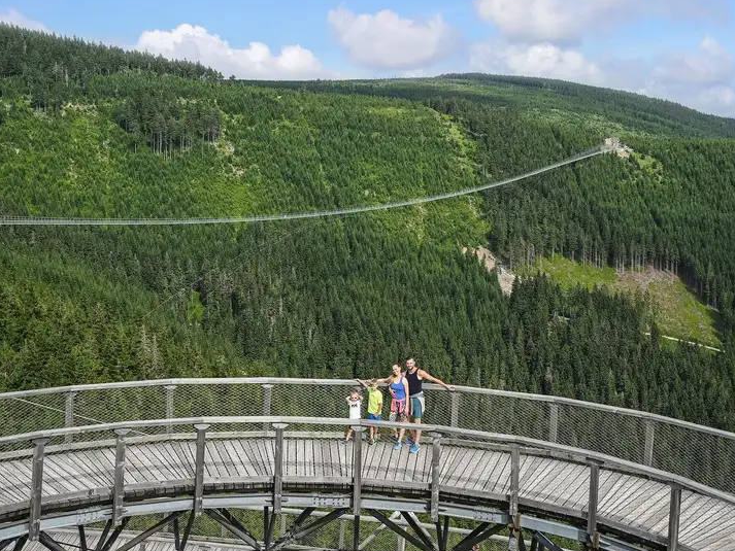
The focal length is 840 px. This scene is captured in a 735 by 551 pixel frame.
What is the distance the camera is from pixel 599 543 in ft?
39.8

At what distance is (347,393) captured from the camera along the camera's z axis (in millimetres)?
16804

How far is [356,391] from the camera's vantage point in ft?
49.8

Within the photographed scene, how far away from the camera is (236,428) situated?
21631 millimetres

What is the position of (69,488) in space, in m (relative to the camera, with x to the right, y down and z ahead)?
(-4.41, 3.16, 12.44)

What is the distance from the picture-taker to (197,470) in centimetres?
1237

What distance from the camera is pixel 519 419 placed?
715 inches

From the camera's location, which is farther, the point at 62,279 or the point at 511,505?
the point at 62,279

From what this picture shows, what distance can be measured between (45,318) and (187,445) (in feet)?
175

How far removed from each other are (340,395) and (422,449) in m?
5.07

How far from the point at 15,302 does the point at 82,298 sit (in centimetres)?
1334

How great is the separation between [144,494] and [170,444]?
73.2 inches

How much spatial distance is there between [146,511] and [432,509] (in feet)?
14.3

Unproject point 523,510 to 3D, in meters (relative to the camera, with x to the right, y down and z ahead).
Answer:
(2.44, 3.68, 13.01)

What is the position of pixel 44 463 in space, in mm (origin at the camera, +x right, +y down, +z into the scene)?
(-5146, 3012, 13421)

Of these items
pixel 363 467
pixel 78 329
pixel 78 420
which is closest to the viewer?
pixel 363 467

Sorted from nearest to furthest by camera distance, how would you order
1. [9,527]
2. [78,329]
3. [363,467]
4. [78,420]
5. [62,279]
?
[9,527] → [363,467] → [78,420] → [78,329] → [62,279]

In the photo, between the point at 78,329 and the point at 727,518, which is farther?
the point at 78,329

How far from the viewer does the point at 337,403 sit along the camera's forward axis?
17.5 meters

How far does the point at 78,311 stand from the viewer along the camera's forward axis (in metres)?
69.3

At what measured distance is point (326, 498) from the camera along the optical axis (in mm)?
13252

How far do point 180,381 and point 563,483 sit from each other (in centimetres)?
648

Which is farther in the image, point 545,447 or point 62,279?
point 62,279
